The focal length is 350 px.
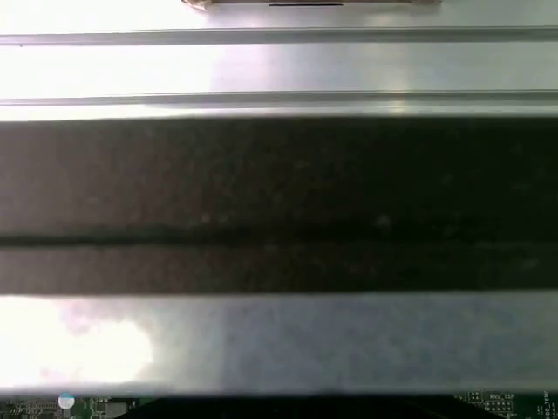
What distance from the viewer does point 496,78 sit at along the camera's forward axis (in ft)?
0.67

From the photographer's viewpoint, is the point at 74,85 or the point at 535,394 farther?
the point at 74,85

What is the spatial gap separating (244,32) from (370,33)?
0.247ft

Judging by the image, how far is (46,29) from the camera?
8.03 inches

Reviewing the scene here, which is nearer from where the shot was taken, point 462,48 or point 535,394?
point 535,394

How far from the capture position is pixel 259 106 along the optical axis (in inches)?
8.08

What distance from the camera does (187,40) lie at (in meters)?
0.20

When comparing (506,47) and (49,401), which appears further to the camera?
(506,47)

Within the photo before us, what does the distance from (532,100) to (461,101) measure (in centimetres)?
4.3

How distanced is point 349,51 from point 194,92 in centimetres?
9.5

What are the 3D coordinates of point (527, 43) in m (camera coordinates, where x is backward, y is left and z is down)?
(-0.205, -0.150, -0.102)

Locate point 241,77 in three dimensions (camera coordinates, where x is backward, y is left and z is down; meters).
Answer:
(-0.205, 0.021, -0.081)

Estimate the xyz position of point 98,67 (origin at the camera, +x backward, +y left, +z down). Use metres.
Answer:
(-0.204, 0.106, -0.087)

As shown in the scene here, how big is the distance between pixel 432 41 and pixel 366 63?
0.139 feet

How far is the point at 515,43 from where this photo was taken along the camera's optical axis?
0.21m

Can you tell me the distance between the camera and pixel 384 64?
0.673 ft

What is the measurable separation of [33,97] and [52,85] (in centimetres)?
1.3

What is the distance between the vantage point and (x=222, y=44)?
0.673ft

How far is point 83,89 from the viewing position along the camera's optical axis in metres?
0.20

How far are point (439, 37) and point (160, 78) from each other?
16.9cm

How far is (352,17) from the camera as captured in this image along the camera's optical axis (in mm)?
206
